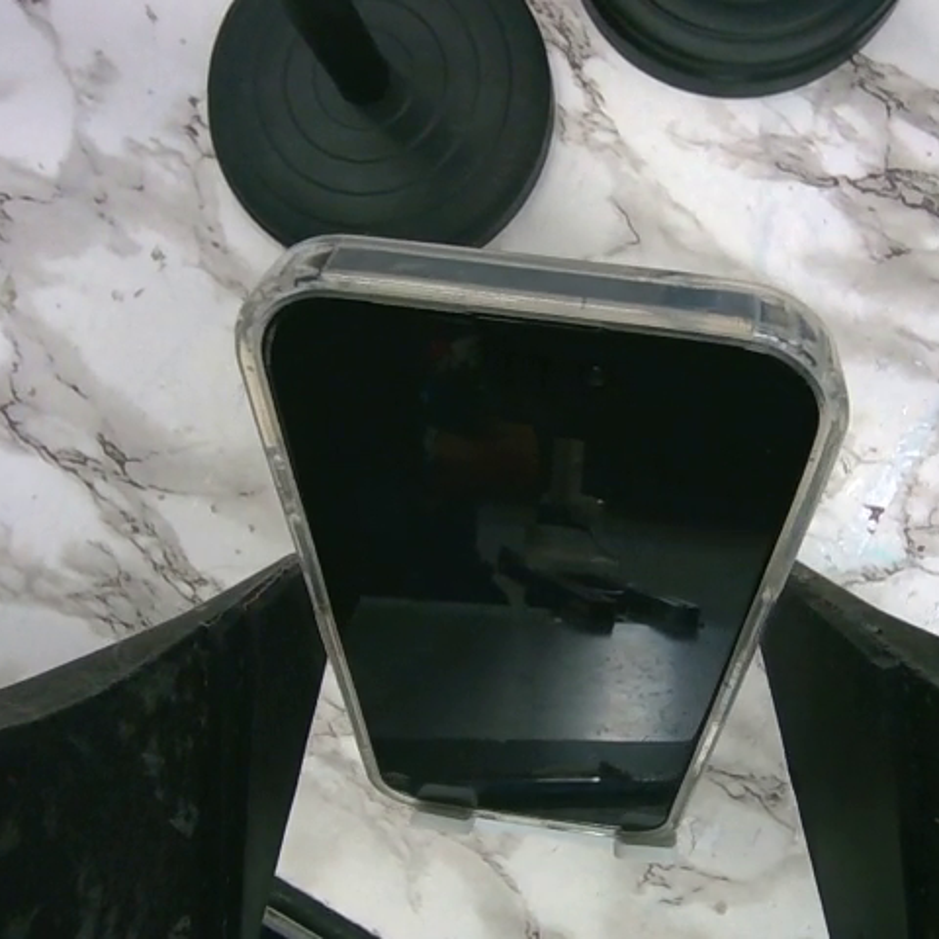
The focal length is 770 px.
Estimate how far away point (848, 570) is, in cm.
25.0
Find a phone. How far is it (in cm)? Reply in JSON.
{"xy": [552, 468], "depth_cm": 10.1}
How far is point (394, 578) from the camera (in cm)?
12.1
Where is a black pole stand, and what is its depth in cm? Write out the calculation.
Location: (392, 118)
Opposite edges: (210, 123), (552, 123)
Size in the image = 552 - 210 = 342 px
True size: about 11.0 cm
Depth = focal length * true size / size in the image = 770 * 11.0 / 342 = 24.8 cm
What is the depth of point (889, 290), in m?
0.247
